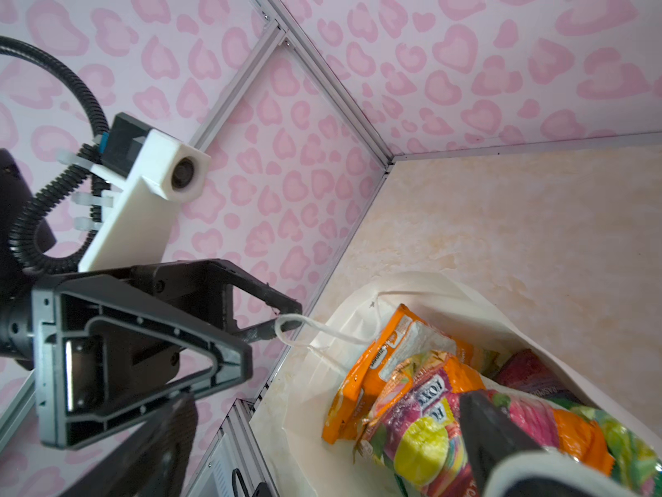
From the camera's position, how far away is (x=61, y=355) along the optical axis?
11.2 cm

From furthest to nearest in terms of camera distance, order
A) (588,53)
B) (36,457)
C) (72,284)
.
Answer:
(36,457) → (588,53) → (72,284)

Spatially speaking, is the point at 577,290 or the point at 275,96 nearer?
the point at 577,290

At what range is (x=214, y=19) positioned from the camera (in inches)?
20.91

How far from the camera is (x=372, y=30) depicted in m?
0.507

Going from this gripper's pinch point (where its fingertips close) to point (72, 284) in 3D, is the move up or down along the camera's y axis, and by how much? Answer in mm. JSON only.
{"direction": "up", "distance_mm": 36}

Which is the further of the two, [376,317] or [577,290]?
[577,290]

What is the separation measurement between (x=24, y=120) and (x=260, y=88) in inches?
15.62

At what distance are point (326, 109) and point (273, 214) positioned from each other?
28.1 cm

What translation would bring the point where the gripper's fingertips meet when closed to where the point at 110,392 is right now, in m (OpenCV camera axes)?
(-0.097, 0.010, 0.029)

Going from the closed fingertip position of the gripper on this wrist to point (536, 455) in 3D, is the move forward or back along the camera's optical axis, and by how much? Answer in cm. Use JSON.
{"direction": "back", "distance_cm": 2.9}

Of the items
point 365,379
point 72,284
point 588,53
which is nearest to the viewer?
point 72,284

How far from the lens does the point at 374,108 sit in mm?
678

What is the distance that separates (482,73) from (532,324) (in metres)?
0.375

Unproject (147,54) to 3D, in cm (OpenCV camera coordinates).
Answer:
(-32.7, -32.5, 49.0)

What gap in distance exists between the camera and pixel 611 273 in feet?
1.103

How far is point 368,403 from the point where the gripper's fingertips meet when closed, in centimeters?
17.7

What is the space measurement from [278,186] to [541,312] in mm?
548

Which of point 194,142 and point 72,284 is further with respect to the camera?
point 194,142

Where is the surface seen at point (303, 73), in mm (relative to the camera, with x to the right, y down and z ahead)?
(-65, -380, 645)

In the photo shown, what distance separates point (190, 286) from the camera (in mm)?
190

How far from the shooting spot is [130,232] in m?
0.156

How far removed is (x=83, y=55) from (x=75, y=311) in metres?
0.547

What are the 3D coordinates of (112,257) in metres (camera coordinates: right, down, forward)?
(-0.123, 0.005, 0.153)

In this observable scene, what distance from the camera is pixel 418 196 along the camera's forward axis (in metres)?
0.621

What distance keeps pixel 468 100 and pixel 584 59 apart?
0.166 metres

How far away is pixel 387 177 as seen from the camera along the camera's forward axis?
2.406 ft
